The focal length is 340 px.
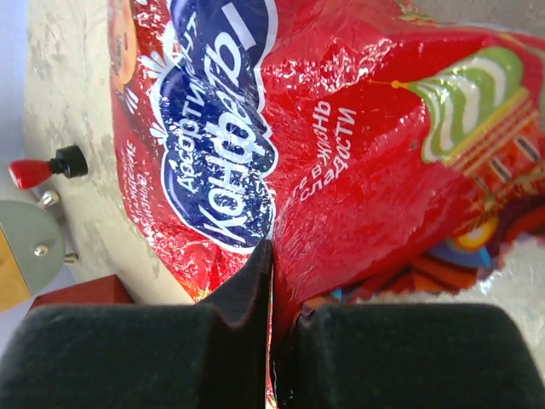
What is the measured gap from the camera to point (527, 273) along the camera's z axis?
0.12m

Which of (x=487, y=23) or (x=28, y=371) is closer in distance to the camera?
(x=28, y=371)

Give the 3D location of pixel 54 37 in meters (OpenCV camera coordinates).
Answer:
(-0.236, -0.180, 0.348)

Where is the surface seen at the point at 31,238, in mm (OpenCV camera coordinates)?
(-423, 50, 566)

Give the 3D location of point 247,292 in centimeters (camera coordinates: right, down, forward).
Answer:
(-0.8, 2.1, 8.5)

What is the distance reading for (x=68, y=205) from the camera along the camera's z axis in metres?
0.57

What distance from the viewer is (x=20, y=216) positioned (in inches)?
21.16

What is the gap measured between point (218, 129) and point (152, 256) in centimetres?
28.7

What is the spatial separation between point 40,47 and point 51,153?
0.19m

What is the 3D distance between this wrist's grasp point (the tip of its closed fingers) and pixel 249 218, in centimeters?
1.7

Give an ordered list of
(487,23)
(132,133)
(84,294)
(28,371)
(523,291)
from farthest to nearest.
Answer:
1. (84,294)
2. (132,133)
3. (523,291)
4. (487,23)
5. (28,371)

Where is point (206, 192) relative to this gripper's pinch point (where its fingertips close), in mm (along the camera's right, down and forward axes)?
(-31, -23, 2)

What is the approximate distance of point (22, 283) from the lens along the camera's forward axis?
594 mm

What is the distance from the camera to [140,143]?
0.526ft

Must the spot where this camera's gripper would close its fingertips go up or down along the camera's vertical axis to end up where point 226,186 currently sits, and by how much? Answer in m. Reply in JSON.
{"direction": "up", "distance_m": 0.026}

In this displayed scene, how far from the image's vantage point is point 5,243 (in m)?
0.54

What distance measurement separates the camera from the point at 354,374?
0.03 m

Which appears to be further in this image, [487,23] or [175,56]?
[175,56]

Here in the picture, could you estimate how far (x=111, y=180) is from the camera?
0.39 m

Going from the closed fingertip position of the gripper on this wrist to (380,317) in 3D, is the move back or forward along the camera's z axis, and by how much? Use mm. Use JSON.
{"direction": "back", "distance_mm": 116}

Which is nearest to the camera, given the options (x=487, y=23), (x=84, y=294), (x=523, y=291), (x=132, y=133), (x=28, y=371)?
(x=28, y=371)

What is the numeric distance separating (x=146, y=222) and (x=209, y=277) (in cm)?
4.9

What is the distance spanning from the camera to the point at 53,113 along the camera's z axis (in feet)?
1.46

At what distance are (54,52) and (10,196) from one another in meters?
0.33

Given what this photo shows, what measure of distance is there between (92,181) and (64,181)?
13.8cm

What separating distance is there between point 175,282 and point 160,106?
0.26 meters

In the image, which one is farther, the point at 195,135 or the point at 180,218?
the point at 180,218
